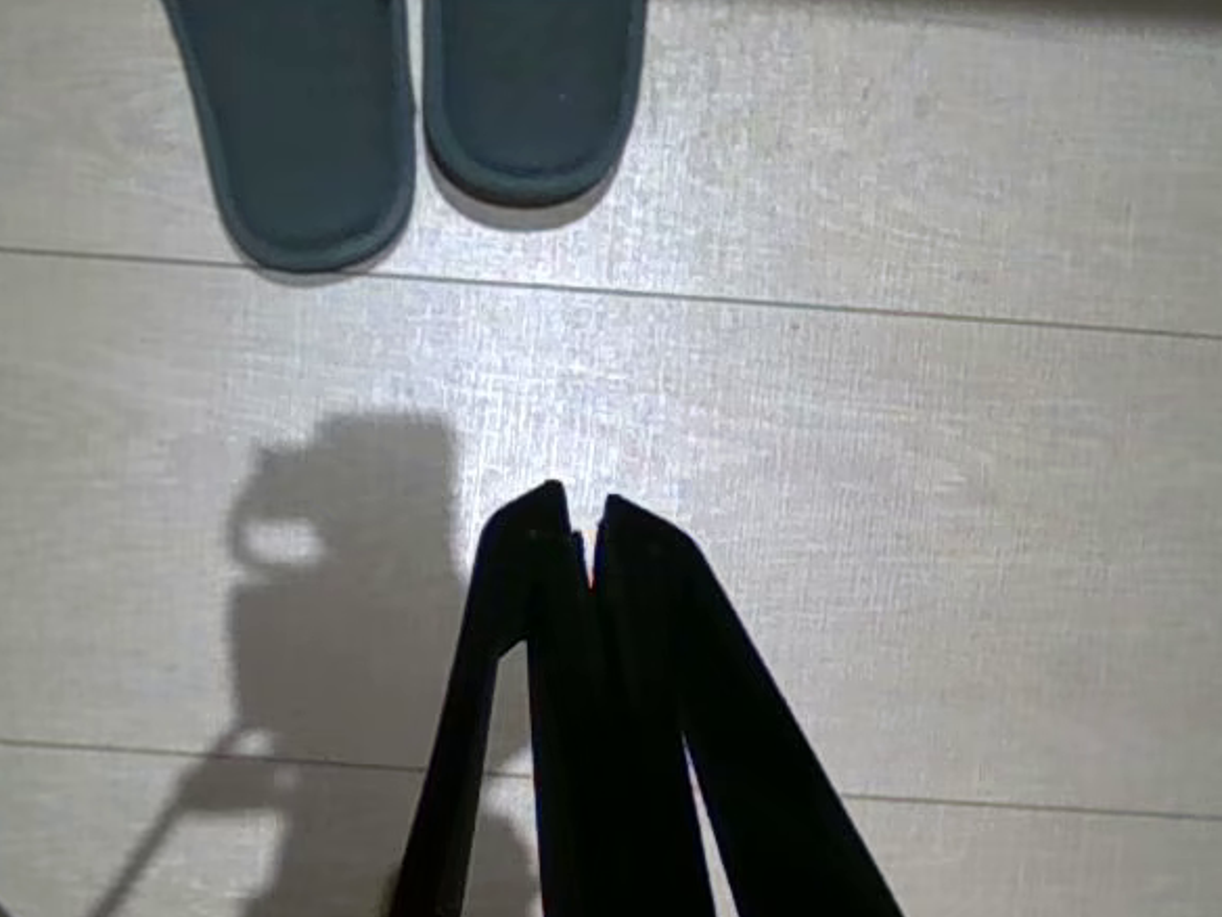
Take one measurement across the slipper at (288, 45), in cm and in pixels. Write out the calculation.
True span ≈ 8.6 cm
Endpoints: (180, 51), (404, 40)
Span in the image = √((404 − 180)² + (51 − 40)²) = 224 px
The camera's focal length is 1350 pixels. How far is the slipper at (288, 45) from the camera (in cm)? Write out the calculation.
Distance from the camera = focal length × true span / span in the image = 1350 × 8.6 / 224 = 51.8 cm
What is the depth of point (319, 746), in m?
0.546
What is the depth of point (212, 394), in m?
0.537
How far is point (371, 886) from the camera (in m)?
0.549
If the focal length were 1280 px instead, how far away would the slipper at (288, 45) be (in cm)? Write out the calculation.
Distance from the camera = focal length × true span / span in the image = 1280 × 8.6 / 224 = 49.1 cm
